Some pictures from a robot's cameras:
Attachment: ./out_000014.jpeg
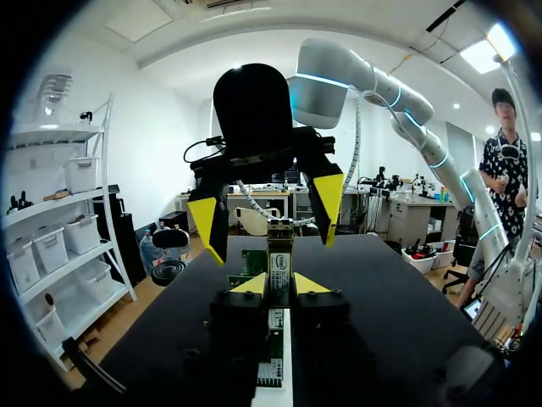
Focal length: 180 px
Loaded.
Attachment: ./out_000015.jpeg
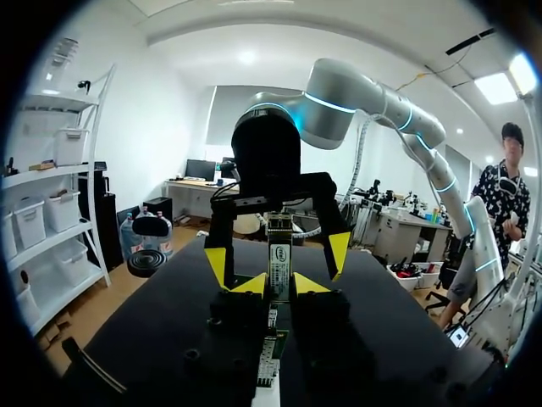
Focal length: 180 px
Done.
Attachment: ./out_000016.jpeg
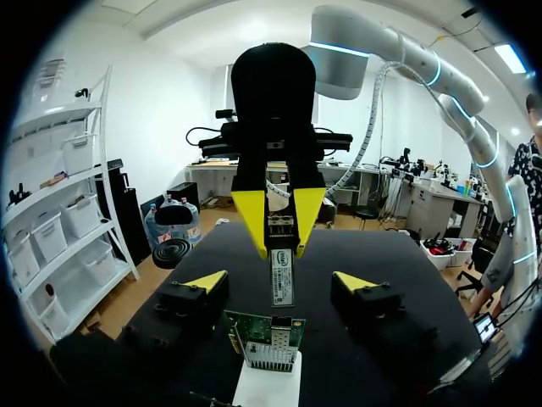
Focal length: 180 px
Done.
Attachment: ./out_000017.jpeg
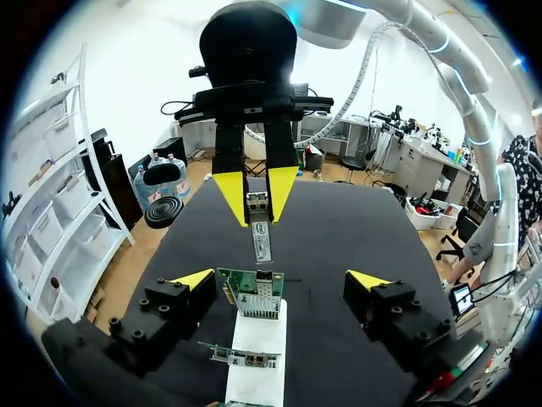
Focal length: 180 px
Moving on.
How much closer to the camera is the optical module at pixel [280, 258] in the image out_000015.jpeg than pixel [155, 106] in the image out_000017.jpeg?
1.601 m

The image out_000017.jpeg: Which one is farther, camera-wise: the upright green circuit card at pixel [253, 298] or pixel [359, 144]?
Pixel [359, 144]

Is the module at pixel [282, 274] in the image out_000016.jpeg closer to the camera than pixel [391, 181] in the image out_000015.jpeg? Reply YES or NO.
YES

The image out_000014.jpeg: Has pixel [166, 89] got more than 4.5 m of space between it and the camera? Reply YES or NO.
NO

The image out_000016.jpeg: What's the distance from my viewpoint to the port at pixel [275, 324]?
Around 0.111 m

